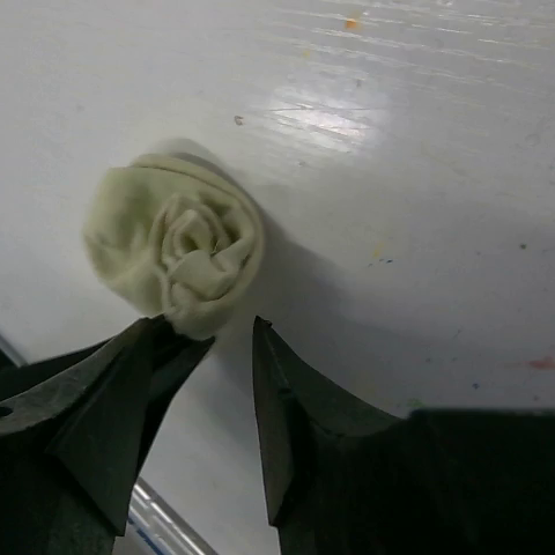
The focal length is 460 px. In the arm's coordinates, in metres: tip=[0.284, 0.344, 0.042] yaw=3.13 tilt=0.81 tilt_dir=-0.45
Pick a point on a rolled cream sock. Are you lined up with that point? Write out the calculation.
Rolled cream sock: at (179, 248)
Spot straight below the gripper: (256, 295)
Offset right in the image ≈ -0.014 m
Offset up in the image ≈ 0.024 m
Image right, in the arm's axes = (cos(yaw), sin(yaw)) = (cos(3.13), sin(3.13)) = (-1.000, 0.012)
Image up, in the arm's axes = (-sin(yaw), cos(yaw)) = (-0.012, -1.000)
Move = offset right × image right + offset up × image up = -0.014 × (-1.000, 0.012) + 0.024 × (-0.012, -1.000) = (0.014, -0.024) m
New position = tip + move = (0.284, 0.344) + (0.014, -0.024) = (0.298, 0.320) m
Length of the move = √(0.014² + (-0.024)²) = 0.028 m
Lined up (within 0.02 m)? 0.028 ≥ 0.02, so no
